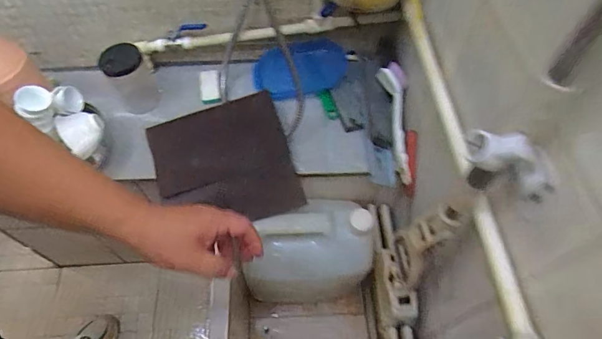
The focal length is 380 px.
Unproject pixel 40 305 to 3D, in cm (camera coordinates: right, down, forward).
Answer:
(-74.8, 39.1, 108.6)

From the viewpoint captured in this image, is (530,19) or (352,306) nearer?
(530,19)

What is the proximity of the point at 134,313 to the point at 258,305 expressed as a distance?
0.432 metres

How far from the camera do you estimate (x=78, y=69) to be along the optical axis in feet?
2.709

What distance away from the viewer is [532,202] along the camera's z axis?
1.194 feet

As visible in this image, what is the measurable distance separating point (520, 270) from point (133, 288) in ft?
3.429

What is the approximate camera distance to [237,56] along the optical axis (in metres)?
0.861

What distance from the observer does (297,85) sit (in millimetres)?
801

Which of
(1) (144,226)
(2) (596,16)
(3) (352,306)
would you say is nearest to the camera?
(2) (596,16)

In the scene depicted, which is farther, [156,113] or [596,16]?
[156,113]

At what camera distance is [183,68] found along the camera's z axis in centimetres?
82.5

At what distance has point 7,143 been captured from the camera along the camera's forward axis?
337 mm

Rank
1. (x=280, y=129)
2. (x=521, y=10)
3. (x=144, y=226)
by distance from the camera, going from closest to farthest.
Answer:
(x=144, y=226) < (x=521, y=10) < (x=280, y=129)

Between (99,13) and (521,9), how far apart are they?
2.403 ft

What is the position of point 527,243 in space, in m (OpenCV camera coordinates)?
(0.228, 0.075, 0.381)

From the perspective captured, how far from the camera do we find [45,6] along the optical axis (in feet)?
2.388

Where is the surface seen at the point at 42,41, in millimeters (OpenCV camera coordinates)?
(-531, -263, 776)

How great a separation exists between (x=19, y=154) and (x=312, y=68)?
1.909ft

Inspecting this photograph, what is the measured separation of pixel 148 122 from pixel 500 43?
0.655 m

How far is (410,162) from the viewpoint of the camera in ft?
2.297

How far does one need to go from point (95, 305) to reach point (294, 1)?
98.5cm

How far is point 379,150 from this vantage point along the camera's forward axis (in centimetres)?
72.9

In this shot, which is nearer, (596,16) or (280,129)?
(596,16)
